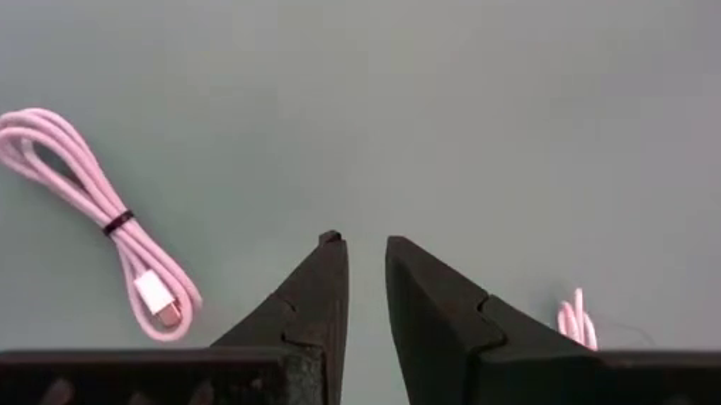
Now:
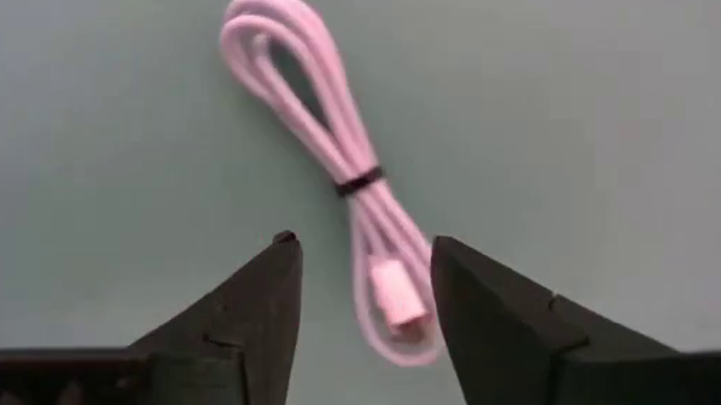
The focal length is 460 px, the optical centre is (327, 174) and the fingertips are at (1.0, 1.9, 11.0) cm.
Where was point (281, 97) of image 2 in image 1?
[47, 176]
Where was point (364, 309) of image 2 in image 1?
[138, 309]
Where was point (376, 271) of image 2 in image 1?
[138, 280]
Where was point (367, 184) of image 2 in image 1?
[121, 225]
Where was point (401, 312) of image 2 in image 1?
[156, 305]
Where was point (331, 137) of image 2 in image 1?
[88, 197]
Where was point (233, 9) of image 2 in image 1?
out of view
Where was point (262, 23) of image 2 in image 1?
[23, 131]
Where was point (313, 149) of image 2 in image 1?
[78, 207]
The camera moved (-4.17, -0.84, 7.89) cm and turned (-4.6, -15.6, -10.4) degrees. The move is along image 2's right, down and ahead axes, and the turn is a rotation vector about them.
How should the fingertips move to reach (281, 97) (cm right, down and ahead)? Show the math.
Same point in image 1: (47, 176)
Lens distortion: small
Without the rotation = (47, 176) rotated by (4.6, 15.6, 10.4) degrees = (203, 106)
Disparity in x = 203 - 281 = -78 px
Pixels from centre = 203 - 327 = -124 px
Depth = (focal length · move right - pixels from centre · move ahead) / disparity = (460 · (-4.17) - (-124) · 7.89) / (-78) = (-1918.2 - (-978.36)) / (-78) = -939.84 / (-78) = 12.0 cm
Right of the camera = (x - centre x) · depth / focal length = (281 - 327) · 12.0 / 460 = -1.2 cm
Down from the camera = (y - centre y) · depth / focal length = (97 - 174) · 12.0 / 460 = -2.0 cm
From the fingertips = (right, down, depth) - fingertips = (-1.2, -2.0, 12.0) - (1.0, 1.9, 11.0) = (-2.2, -3.9, 1.0) cm
Between the fingers? no
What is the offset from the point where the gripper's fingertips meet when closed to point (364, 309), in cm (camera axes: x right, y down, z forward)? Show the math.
Same point in image 1: (138, 309)
Lens distortion: small
Without the rotation = (138, 309) rotated by (4.6, 15.6, 10.4) degrees = (258, 239)
Disparity in x = 258 - 364 = -106 px
Pixels from centre = 258 - 327 = -69 px
Depth = (focal length · move right - pixels from centre · move ahead) / disparity = (460 · (-4.17) - (-69) · 7.89) / (-106) = (-1918.2 - (-544.41)) / (-106) = -1373.79 / (-106) = 13.0 cm
Right of the camera = (x - centre x) · depth / focal length = (364 - 327) · 13.0 / 460 = 1.0 cm
Down from the camera = (y - centre y) · depth / focal length = (309 - 174) · 13.0 / 460 = 3.8 cm
From the fingertips = (right, down, depth) - fingertips = (1.0, 3.8, 13.0) - (1.0, 1.9, 11.0) = (0.0, 1.9, 2.0) cm
Between the fingers? no
